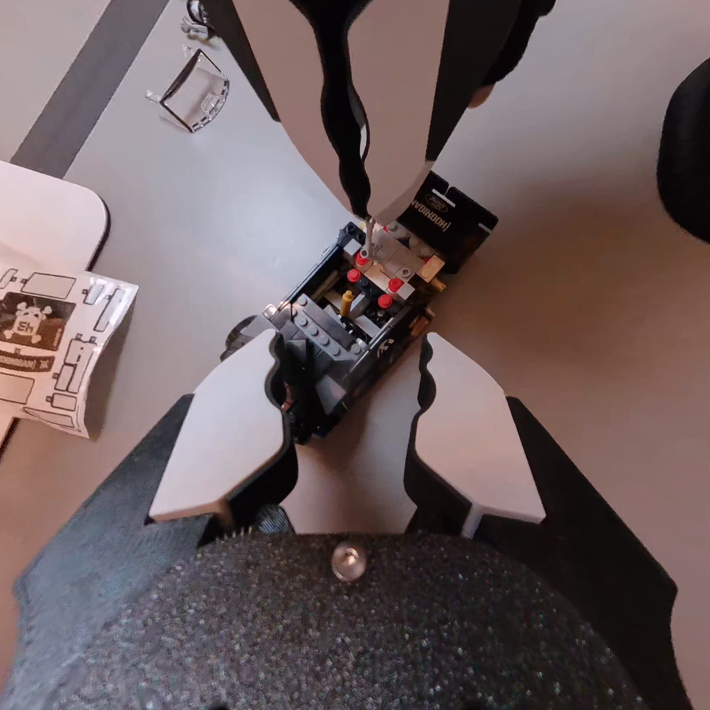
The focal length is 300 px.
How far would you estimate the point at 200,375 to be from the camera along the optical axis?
7.40 inches

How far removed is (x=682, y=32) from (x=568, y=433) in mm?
271

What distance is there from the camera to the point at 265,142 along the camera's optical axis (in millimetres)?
208

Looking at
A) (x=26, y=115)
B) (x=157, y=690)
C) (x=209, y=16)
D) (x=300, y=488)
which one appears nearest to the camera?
(x=157, y=690)

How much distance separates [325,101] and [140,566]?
5.22 inches

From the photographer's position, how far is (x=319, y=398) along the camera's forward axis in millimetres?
151

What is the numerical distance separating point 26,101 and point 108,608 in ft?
1.21

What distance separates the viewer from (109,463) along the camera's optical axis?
0.604 ft

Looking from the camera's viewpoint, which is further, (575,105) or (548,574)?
(575,105)

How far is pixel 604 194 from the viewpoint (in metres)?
0.18

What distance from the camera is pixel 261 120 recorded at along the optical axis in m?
0.21

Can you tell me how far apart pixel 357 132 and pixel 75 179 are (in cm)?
22.9

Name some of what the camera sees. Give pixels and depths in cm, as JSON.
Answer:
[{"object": "sticker sheet", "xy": [57, 345], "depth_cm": 18.3}]

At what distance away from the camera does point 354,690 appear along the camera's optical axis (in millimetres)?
37

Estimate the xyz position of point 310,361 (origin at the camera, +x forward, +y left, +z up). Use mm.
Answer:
(152, 23, -3)

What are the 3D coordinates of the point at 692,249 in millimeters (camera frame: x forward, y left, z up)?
(174, -197, 61)

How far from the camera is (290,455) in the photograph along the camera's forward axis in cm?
7.4

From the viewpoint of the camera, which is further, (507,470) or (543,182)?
(543,182)
